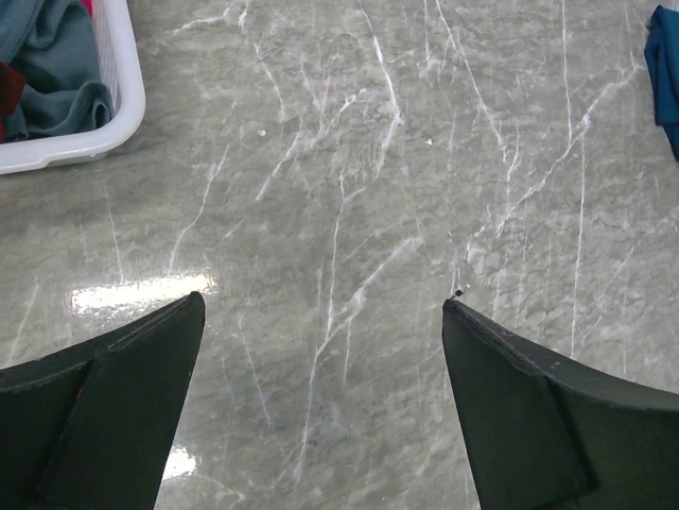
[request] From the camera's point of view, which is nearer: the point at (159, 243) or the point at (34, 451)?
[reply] point at (34, 451)
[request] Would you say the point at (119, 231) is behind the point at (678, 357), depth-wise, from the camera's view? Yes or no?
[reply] No
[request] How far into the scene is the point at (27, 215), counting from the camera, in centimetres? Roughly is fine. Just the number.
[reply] 33
